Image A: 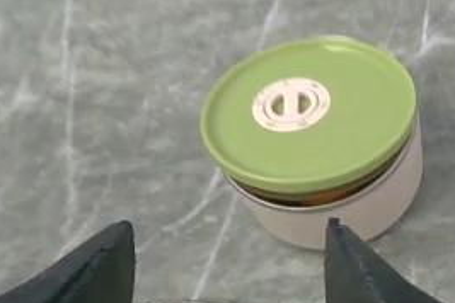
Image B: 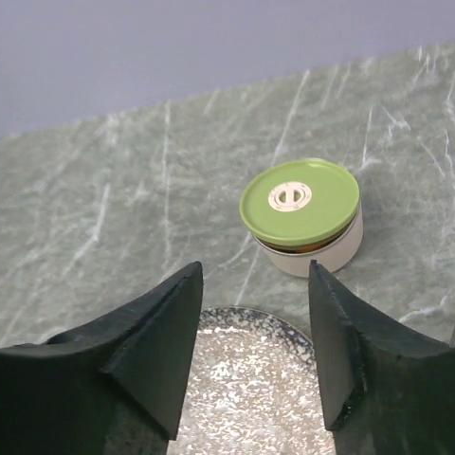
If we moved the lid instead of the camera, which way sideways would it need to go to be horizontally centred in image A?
left
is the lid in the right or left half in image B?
right
